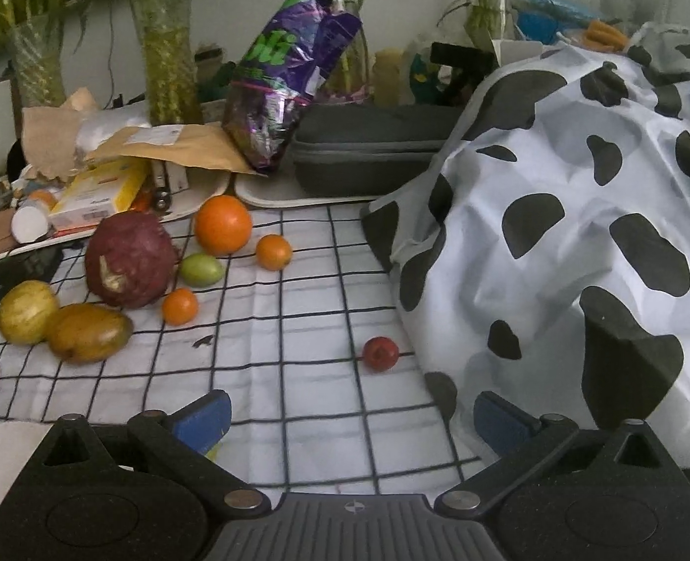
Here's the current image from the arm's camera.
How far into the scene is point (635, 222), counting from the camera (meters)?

0.201 meters

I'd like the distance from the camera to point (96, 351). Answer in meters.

0.215 meters

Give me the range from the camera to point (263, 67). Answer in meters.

0.338 meters

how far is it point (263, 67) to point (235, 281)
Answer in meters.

0.230 meters

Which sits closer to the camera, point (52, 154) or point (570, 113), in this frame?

Point (570, 113)

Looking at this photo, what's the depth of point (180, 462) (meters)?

0.061 meters

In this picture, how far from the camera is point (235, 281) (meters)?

0.290 meters

